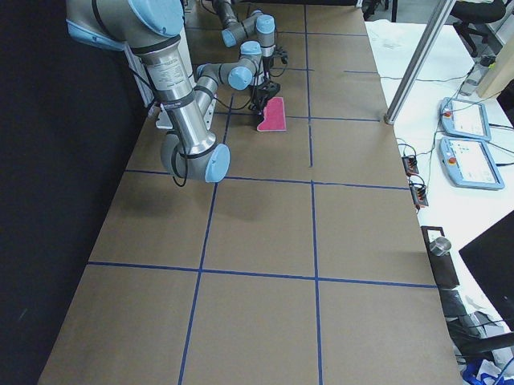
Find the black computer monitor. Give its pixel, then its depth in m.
(488, 257), 0.889 m
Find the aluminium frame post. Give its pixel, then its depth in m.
(410, 80), 1.231 m
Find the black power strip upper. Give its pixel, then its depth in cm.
(409, 162), 137.7 cm
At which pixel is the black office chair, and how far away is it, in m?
(472, 30), 3.418 m
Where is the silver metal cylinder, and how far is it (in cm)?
(439, 246), 108.2 cm
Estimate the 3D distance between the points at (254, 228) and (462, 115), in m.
1.595
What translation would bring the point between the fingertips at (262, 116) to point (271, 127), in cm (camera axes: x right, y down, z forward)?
4.3, 3.8, 6.4
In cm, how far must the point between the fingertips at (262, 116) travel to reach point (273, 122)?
10.6
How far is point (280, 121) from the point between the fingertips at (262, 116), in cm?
13.2
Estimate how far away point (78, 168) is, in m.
1.086
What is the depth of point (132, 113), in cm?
152.5
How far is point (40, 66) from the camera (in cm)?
84.2
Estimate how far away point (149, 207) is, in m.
1.168
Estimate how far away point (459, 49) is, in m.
2.005
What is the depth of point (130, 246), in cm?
107.2
